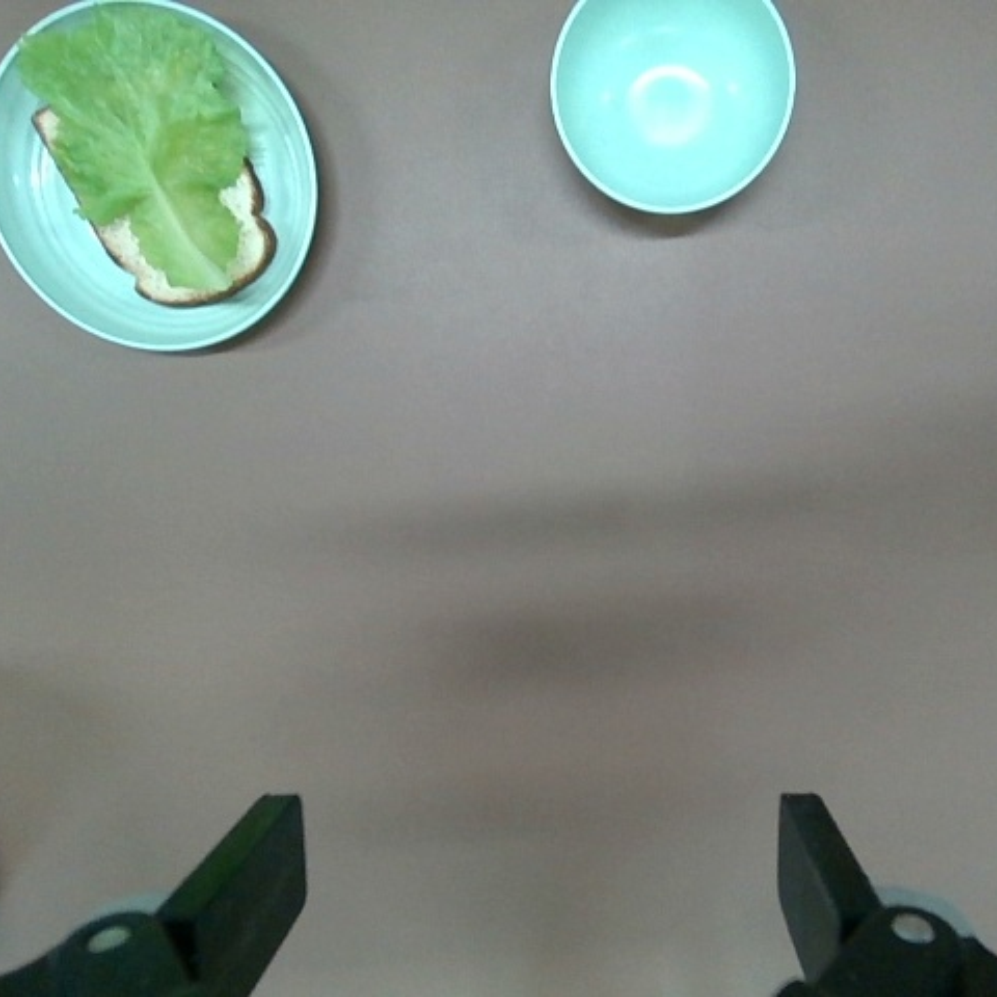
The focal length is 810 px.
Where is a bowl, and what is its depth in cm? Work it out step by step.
Location: (674, 92)
Opposite edges: (553, 106), (792, 106)
Span in pixels = 792 - 553 = 239 px
Actual span ≈ 13.3 cm
Distance from the camera = focal length × actual span / span in pixels = 810 × 13.3 / 239 = 45.1 cm
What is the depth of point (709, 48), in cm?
46.8
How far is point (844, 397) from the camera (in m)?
0.530
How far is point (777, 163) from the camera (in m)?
0.500
